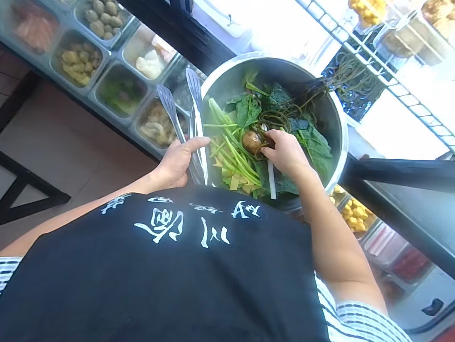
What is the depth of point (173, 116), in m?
0.40
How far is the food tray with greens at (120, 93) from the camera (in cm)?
79.2
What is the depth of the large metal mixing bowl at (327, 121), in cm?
52.9
